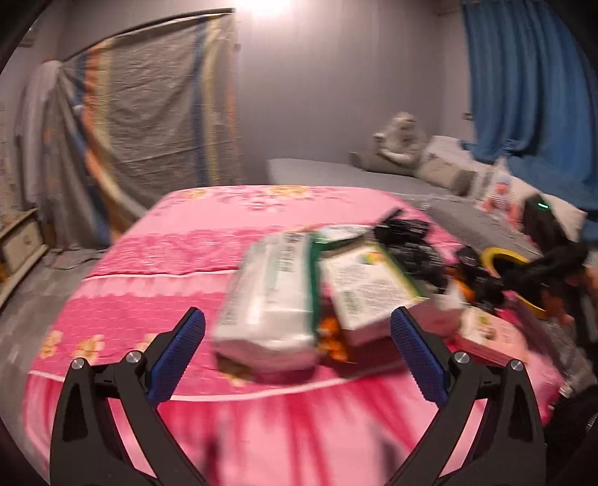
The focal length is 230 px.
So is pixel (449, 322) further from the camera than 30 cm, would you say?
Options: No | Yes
No

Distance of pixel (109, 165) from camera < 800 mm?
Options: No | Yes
No

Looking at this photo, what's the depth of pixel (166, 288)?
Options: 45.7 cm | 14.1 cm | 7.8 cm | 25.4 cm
25.4 cm

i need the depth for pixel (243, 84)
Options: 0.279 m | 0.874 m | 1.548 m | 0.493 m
1.548 m

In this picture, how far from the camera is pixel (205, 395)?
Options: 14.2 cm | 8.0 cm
14.2 cm

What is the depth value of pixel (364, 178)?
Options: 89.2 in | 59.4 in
59.4 in

